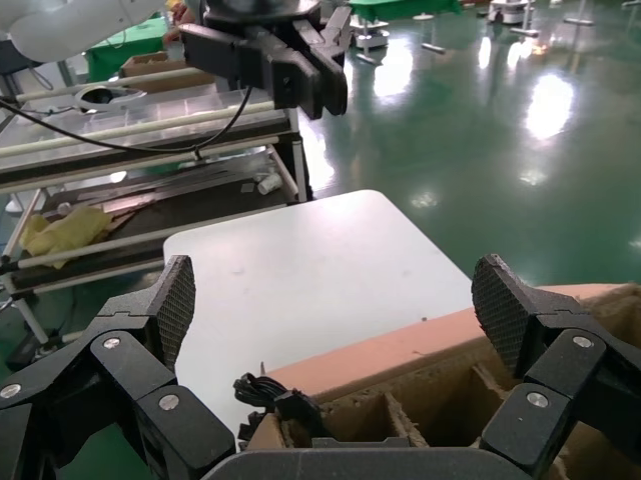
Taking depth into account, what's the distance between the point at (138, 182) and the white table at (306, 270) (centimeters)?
About 143.3 cm.
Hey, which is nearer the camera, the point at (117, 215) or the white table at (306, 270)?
The white table at (306, 270).
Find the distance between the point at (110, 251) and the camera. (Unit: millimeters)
About 1605 mm.
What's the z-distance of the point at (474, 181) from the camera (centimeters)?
About 288.8 cm.
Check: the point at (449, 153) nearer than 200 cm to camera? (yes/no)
No.
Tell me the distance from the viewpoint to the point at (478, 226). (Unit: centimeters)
About 249.4 cm.
